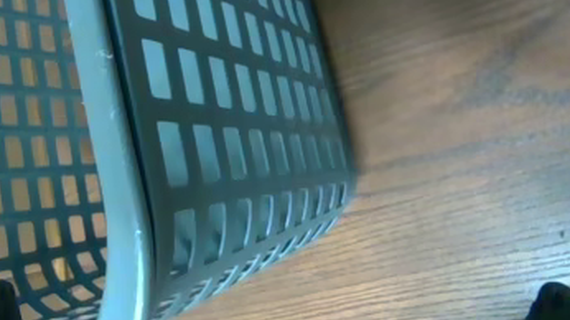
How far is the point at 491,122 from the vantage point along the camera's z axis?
36.9 cm

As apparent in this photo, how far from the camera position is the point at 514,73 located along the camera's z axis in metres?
0.360

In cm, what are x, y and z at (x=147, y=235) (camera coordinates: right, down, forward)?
(-4.1, 2.2, 16.1)

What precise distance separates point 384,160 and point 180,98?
236 mm

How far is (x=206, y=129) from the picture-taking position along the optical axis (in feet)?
0.712

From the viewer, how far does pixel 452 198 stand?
0.384 metres

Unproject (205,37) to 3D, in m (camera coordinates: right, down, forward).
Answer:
(-0.037, -0.056, 0.242)

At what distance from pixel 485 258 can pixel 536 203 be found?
5.0 cm

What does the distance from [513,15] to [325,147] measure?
0.512 feet

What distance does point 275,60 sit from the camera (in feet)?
1.028

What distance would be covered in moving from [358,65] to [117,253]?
29.5cm

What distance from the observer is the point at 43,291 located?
0.360 metres

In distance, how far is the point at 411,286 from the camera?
1.315ft

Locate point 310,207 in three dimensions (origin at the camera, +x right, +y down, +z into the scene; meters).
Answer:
(0.014, 0.026, 0.311)

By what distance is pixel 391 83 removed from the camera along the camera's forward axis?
40.4 cm

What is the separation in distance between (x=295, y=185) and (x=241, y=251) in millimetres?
72

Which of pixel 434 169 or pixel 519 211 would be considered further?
pixel 434 169

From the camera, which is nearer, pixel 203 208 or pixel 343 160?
pixel 203 208

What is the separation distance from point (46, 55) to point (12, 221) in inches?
5.53

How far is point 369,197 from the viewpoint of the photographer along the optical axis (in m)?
0.415

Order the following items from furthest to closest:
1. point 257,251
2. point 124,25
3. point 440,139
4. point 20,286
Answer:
point 440,139, point 20,286, point 257,251, point 124,25

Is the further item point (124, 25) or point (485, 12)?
point (485, 12)

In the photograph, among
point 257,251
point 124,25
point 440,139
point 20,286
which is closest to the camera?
point 124,25
